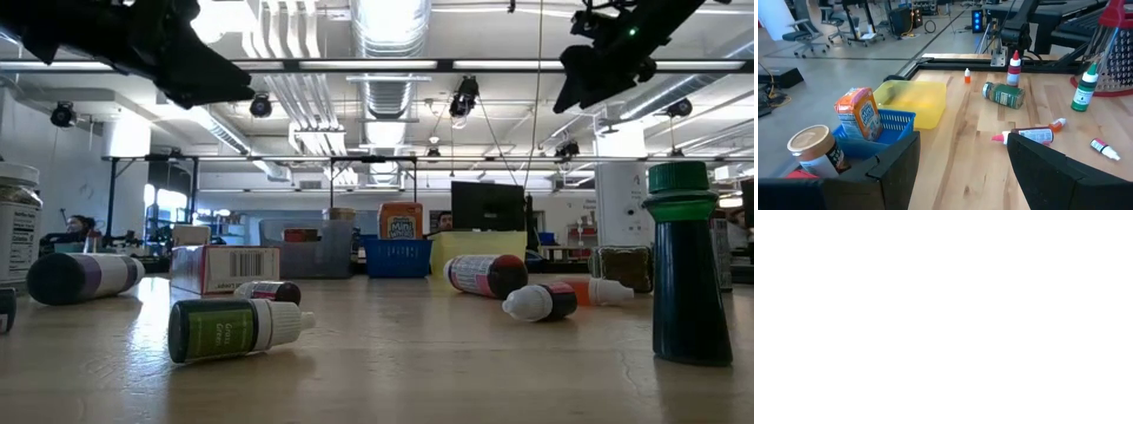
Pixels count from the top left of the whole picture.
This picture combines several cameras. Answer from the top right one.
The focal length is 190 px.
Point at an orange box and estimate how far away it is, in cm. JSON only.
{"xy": [859, 112], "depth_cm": 37.0}
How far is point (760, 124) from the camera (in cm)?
201.9
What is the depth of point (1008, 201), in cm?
28.7
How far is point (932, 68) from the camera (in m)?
0.745
